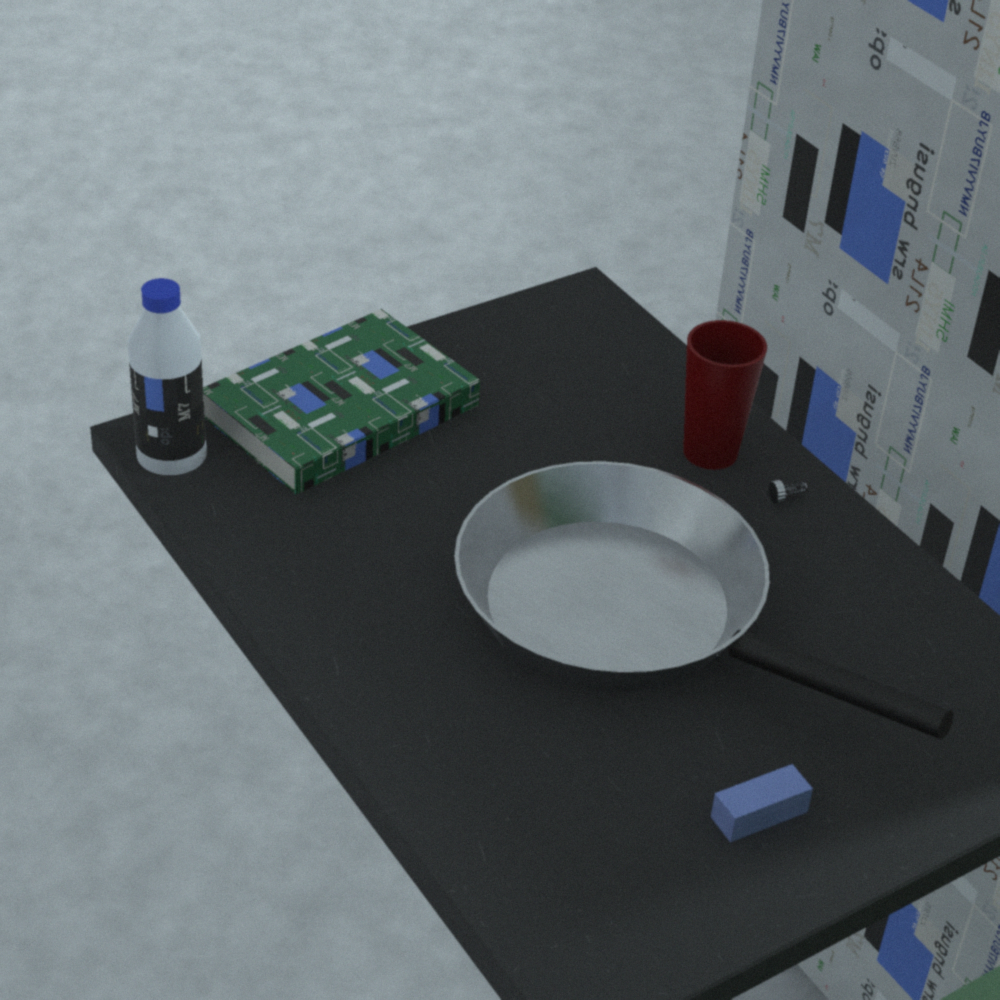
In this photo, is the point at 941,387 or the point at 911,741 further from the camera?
the point at 941,387

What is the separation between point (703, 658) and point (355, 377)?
0.440m

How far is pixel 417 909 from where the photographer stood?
2381 mm

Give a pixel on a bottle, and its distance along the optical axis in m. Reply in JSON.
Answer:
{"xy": [166, 383], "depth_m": 1.575}

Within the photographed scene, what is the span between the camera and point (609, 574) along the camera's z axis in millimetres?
1563

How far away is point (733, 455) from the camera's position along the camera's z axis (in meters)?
1.675

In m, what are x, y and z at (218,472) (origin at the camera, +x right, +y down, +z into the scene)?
(-0.232, -0.023, 1.641)

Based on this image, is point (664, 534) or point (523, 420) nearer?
point (664, 534)

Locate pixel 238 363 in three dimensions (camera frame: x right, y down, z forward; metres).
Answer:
(-0.421, -0.220, 3.203)

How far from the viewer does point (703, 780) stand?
55.41 inches

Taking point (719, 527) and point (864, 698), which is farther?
point (719, 527)

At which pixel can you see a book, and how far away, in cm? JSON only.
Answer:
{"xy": [339, 399], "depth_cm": 168.1}

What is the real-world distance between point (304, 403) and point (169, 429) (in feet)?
0.413

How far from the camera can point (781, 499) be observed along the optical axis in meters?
1.638

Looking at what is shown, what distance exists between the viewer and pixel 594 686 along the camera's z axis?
1.461 metres

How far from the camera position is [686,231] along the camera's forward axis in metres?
3.579

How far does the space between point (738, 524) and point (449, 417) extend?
0.950 ft

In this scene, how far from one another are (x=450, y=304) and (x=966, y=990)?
247.6cm

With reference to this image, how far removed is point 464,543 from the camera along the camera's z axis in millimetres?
1528
